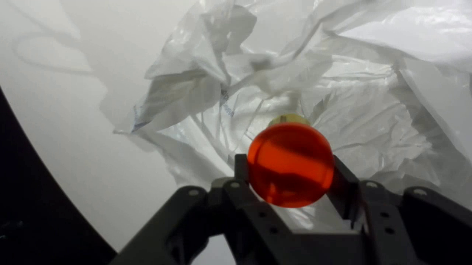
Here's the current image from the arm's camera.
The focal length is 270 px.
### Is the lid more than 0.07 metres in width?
No

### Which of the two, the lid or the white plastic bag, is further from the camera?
The white plastic bag

